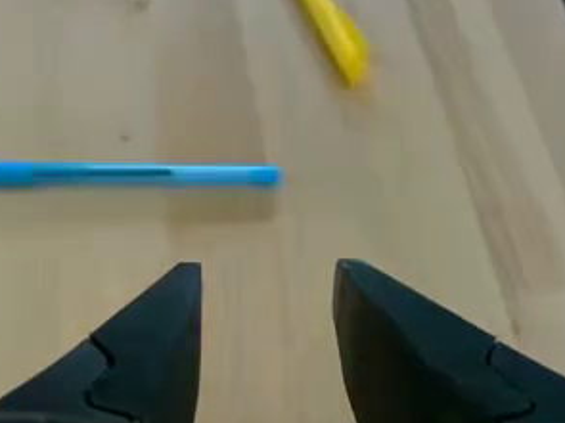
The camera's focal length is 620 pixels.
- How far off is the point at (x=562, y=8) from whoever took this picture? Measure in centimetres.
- Looks like 36.9 centimetres.
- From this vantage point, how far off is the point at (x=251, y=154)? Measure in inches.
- Maybe 11.4 inches.
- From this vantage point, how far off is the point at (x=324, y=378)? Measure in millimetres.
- Estimated at 255 millimetres.
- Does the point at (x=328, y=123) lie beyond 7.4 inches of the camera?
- yes
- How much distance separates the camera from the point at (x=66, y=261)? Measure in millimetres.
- Approximately 251 millimetres.
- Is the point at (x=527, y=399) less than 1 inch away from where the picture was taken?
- no
